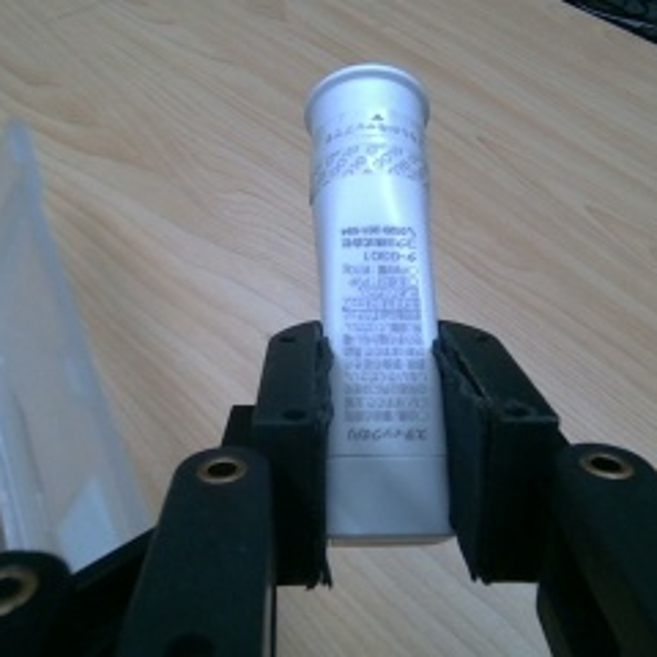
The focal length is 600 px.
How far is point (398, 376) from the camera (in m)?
0.093
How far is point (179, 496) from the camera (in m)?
0.064
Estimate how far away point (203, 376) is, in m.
0.247
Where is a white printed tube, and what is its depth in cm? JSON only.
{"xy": [381, 239], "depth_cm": 10.3}
